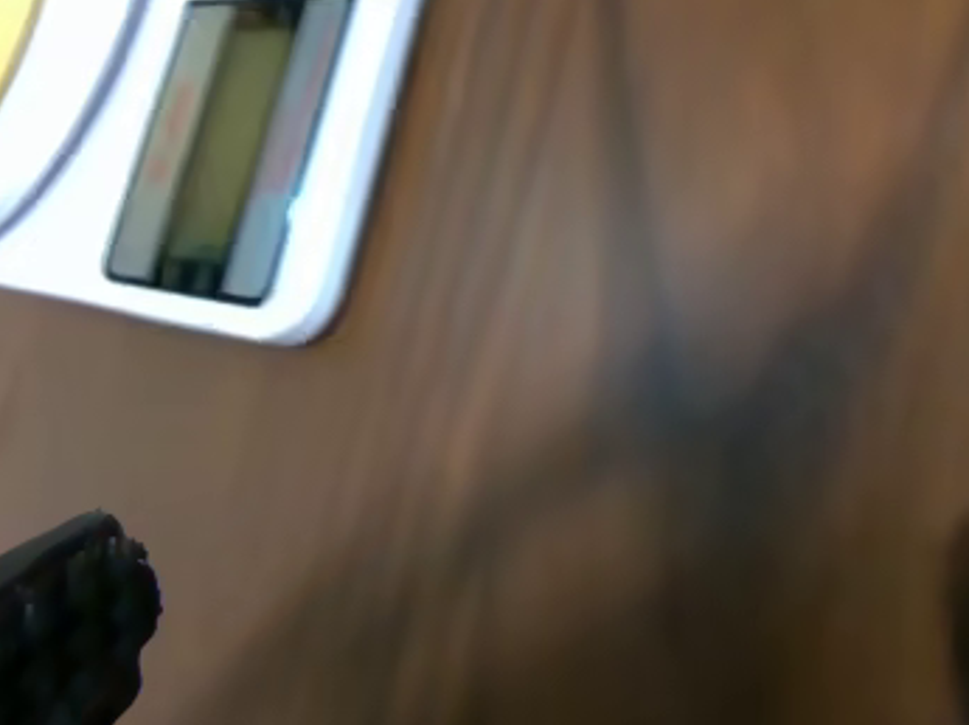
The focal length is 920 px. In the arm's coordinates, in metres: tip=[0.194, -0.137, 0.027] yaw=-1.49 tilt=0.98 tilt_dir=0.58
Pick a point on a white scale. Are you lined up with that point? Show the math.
White scale: at (155, 189)
Where the gripper would land if lowered straight down: (734, 585)
Gap right in the image ≈ -0.124 m
Gap up in the image ≈ 0.082 m
Image right, in the arm's axes = (cos(yaw), sin(yaw)) = (cos(-1.49), sin(-1.49)) = (0.081, -0.997)
Image up, in the arm's axes = (-sin(yaw), cos(yaw)) = (0.997, 0.081)
Move = gap right × image right + gap up × image up = -0.124 × (0.081, -0.997) + 0.082 × (0.997, 0.081) = (0.072, 0.130) m
Target = tip + move = (0.194, -0.137) + (0.072, 0.130) = (0.266, -0.007) m
Distance to move = √(0.072² + 0.130²) = 0.149 m
Lined up (within 0.02 m)? 0.149 ≥ 0.02, so no
